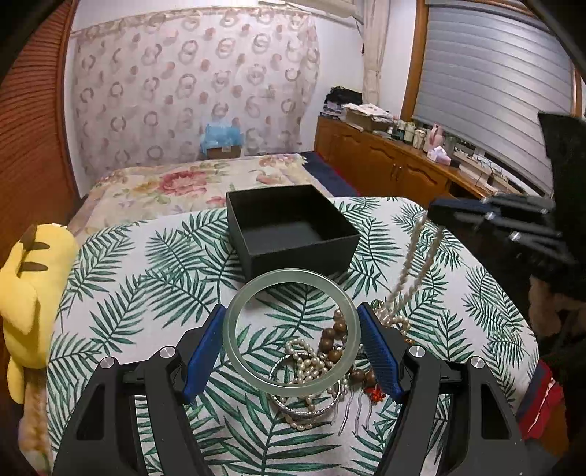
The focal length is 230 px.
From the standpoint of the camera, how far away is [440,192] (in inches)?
44.29

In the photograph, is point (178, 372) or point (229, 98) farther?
point (229, 98)

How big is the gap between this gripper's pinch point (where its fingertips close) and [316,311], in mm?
107

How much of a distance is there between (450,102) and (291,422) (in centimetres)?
208.7

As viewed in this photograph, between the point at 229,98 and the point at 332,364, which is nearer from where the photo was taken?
the point at 332,364

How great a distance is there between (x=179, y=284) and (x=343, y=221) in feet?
0.683

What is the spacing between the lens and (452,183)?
1061 mm

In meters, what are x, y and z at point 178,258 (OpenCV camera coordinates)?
(-0.145, 0.011, 0.260)

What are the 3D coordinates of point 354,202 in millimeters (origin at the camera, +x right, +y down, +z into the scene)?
(119, -90, 416)

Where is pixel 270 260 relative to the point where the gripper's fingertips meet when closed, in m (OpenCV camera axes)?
(-0.021, -0.024, 0.082)

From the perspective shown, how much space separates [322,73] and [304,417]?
97.64 inches

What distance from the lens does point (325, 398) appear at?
16.0 cm

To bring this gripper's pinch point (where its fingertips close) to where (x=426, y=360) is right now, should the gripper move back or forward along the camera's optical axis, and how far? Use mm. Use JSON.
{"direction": "back", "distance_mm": 66}

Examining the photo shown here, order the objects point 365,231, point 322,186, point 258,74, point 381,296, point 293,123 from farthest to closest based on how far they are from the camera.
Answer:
point 293,123
point 258,74
point 322,186
point 365,231
point 381,296

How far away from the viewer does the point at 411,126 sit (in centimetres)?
148.0

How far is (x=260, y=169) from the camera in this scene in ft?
4.057

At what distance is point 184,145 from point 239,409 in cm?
210.8

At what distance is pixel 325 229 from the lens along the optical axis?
1.019 feet

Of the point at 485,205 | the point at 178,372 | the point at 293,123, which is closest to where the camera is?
the point at 178,372

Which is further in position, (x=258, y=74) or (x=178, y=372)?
(x=258, y=74)

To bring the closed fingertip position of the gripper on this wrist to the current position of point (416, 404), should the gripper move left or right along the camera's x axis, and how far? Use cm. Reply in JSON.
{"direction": "right", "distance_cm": 3.7}

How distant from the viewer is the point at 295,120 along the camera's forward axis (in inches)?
77.29

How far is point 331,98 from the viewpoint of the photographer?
1869 mm

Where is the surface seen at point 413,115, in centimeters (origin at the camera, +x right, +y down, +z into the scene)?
(108.2, -120.0, 154.6)

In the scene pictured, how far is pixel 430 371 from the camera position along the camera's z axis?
0.059 m

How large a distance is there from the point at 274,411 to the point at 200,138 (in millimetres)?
2121

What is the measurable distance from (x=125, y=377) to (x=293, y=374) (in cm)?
14.9
